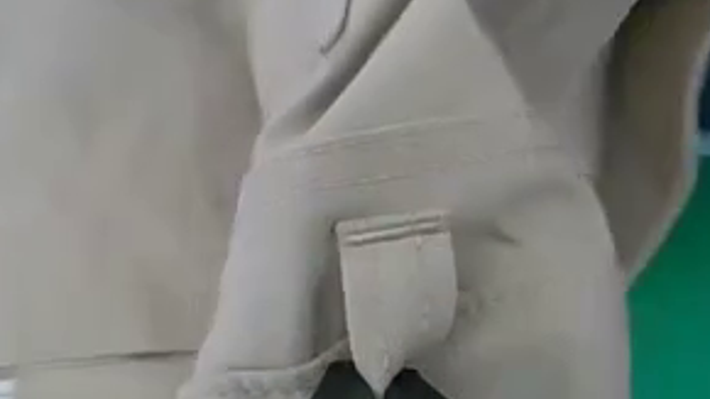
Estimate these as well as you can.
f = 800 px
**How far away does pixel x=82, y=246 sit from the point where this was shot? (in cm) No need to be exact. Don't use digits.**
Thirty-two centimetres

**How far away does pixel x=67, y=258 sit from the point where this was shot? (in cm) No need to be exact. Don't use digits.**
Thirty-two centimetres

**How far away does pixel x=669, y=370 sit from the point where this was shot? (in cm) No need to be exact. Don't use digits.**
Thirty centimetres

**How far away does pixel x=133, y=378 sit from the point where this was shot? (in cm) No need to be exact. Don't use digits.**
Thirty centimetres

